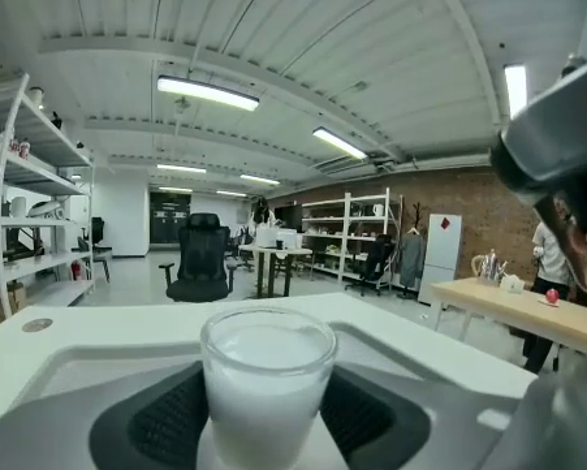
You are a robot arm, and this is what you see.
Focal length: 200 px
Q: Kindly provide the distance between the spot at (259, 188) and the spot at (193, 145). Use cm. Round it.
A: About 198 cm, straight-line.
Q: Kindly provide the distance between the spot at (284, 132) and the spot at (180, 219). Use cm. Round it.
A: About 346 cm, straight-line.
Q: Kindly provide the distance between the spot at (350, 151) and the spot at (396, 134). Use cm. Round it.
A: About 79 cm, straight-line.
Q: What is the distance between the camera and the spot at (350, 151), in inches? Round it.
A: It's roughly 118 in from the lens.
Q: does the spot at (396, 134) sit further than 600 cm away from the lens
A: No.
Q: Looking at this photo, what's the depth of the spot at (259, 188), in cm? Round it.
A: It's about 508 cm away.
